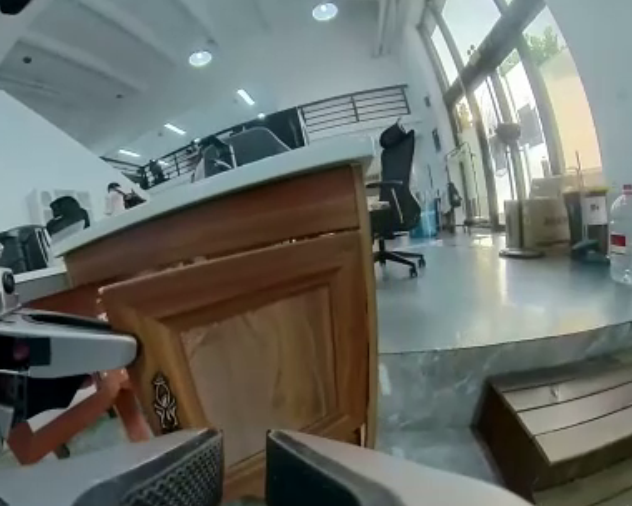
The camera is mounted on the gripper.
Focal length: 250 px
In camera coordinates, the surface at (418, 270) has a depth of 1.93 metres.
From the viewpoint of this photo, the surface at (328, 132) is 6.13 metres away.
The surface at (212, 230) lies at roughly 0.34 metres from the camera.
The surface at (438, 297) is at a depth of 1.24 metres.
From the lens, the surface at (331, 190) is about 0.32 metres away.
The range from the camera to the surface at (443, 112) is 4.80 metres.
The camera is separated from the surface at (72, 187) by 2.88 metres.
